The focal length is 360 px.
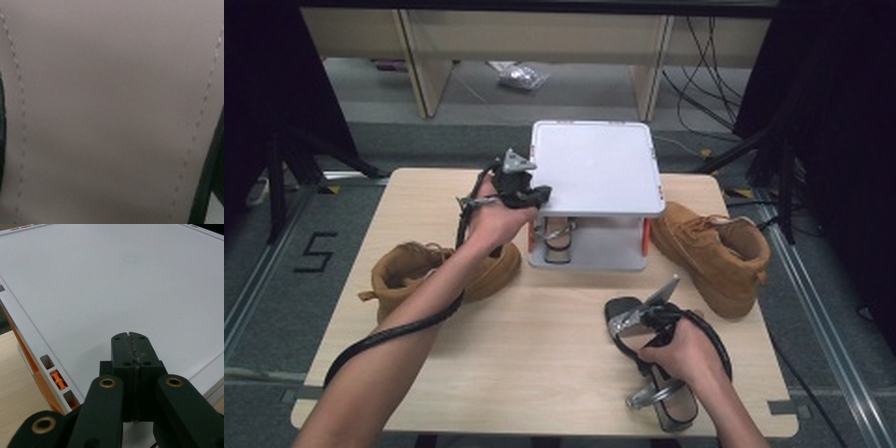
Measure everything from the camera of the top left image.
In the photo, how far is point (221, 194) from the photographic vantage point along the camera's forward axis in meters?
0.092

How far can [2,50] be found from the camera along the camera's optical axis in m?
0.074

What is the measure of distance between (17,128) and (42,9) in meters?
0.026

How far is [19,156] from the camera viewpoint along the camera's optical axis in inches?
3.05

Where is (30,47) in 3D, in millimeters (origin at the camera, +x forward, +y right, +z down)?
(74, -17, -14)

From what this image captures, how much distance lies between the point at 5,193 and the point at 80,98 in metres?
0.027

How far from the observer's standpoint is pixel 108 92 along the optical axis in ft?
0.251

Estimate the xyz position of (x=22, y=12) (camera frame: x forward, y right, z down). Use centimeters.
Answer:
(7.3, -1.9, -2.1)

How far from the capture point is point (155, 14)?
2.92 inches

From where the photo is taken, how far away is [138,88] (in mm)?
77

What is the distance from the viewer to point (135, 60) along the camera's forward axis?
0.076m

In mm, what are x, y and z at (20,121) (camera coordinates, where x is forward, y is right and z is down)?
(76, -20, 2)

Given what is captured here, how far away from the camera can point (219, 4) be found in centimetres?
7.4

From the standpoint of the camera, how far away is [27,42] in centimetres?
7.4
